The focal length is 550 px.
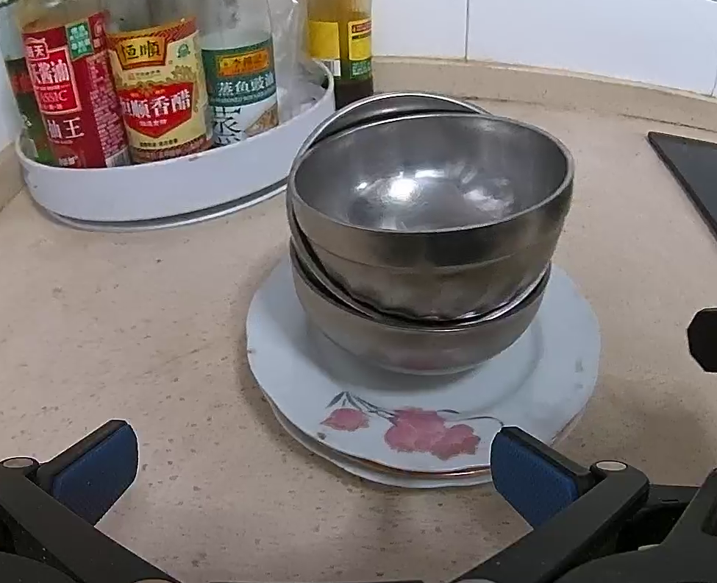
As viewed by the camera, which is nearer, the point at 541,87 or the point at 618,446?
the point at 618,446

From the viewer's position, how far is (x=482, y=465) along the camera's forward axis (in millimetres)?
207

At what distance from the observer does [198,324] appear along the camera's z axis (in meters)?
0.316

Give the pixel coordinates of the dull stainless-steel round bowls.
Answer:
(430, 226)

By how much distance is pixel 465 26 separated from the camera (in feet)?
1.855

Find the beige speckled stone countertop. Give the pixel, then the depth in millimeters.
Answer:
(40, 322), 318 millimeters

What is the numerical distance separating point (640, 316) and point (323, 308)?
0.222 metres

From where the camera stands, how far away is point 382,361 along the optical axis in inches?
8.71

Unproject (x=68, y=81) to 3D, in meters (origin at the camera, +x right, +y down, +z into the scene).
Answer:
(-0.194, -0.145, 0.316)

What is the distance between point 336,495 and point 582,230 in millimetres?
279

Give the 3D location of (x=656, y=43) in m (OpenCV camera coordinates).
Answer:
(0.361, -0.295, 0.540)

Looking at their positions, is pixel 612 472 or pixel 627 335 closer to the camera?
pixel 612 472

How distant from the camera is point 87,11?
0.300 metres

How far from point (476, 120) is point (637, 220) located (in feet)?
0.787

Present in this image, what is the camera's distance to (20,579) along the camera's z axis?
0.053m

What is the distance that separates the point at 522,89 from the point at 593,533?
1.985ft

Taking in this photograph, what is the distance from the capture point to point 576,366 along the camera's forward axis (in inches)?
9.76

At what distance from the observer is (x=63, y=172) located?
359 millimetres

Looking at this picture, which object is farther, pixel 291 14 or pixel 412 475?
pixel 291 14
